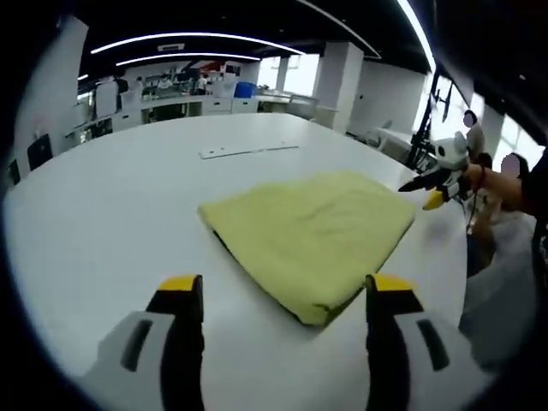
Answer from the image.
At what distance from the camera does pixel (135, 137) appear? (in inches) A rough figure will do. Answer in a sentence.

The camera sees pixel (135, 137) at a depth of 20 in.

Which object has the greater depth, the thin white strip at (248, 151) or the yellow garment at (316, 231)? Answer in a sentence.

Between the thin white strip at (248, 151) and the yellow garment at (316, 231), the one lying at greater depth is the thin white strip.

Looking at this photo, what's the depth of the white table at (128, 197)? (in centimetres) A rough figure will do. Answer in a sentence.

Looking through the camera, the white table at (128, 197) is about 23 cm away.

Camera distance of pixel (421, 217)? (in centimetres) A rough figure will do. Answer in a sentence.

Pixel (421, 217) lies at roughly 32 cm from the camera.

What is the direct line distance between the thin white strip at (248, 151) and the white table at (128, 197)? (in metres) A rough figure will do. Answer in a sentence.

The 3D distance between the thin white strip at (248, 151) and the white table at (128, 197) comes to 0.32 m.

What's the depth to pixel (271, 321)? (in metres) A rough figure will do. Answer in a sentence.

In camera coordinates, pixel (271, 321) has a depth of 0.14 m.

